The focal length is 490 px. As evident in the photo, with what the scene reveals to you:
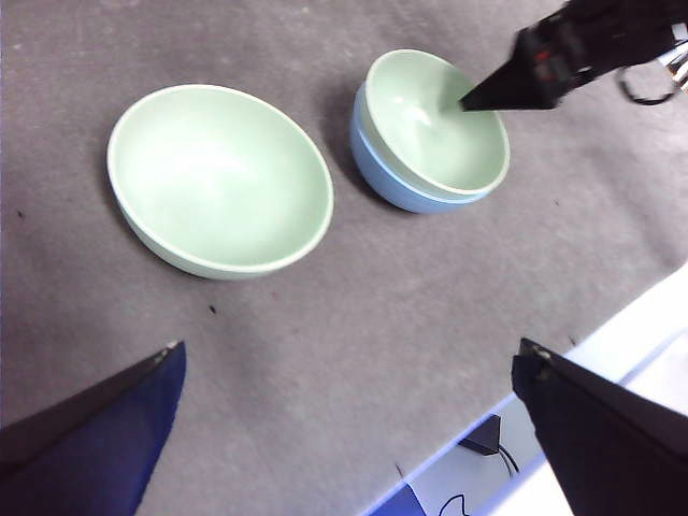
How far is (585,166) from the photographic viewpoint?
0.606 metres

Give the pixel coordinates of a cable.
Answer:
[509, 460]

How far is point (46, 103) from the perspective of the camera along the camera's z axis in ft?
1.096

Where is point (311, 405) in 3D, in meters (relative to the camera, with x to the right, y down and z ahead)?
(-0.027, 0.096, 0.318)

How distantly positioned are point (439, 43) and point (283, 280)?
393mm

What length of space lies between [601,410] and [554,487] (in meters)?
0.337

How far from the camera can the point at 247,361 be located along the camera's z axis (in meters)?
0.313

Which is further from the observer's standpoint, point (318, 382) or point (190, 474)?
point (318, 382)

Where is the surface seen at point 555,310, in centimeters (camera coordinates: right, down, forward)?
(19.1, 4.9, 46.2)

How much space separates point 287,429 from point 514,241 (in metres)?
0.295

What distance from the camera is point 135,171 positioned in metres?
0.306

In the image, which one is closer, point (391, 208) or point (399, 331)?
point (399, 331)

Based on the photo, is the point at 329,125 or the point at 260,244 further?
the point at 329,125

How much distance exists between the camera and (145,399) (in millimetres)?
107

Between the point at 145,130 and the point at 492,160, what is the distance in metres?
0.287

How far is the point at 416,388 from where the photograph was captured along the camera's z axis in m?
0.358

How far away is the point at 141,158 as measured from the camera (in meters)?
0.310

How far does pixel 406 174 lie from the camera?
0.377m
